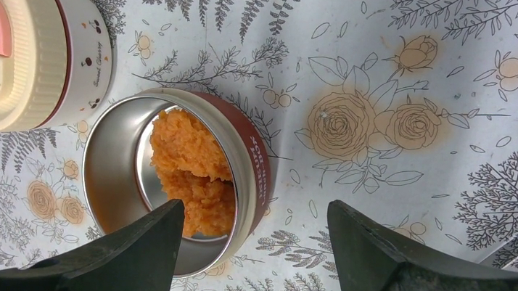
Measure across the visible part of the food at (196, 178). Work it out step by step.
Physical size ≈ 7.9 cm
Opposite edges: (168, 112), (220, 235)
Size in pixels = √((220 - 168)² + (235 - 112)²) = 134 px
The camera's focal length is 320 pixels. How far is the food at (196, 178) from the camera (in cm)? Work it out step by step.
Depth = focal length · physical size / size in pixels = 320 · 7.9 / 134 = 18.9 cm
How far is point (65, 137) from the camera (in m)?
0.275
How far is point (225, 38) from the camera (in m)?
0.206
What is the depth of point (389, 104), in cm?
18.0
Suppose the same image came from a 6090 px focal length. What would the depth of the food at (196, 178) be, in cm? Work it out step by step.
Depth = focal length · physical size / size in pixels = 6090 · 7.9 / 134 = 359.0 cm
